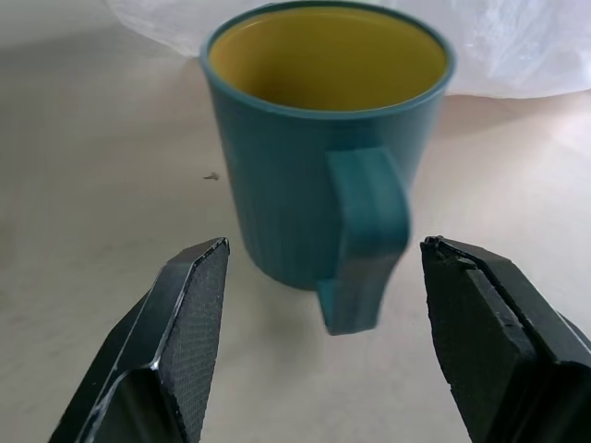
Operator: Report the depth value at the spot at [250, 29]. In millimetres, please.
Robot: 129 millimetres.
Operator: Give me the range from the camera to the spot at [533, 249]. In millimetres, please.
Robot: 166 millimetres.
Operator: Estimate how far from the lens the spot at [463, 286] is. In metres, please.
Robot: 0.075 metres.
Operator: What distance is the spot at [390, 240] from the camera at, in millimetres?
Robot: 83 millimetres.
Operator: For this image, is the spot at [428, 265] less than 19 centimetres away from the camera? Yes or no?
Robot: Yes.
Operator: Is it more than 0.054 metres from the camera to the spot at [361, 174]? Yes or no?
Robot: Yes.
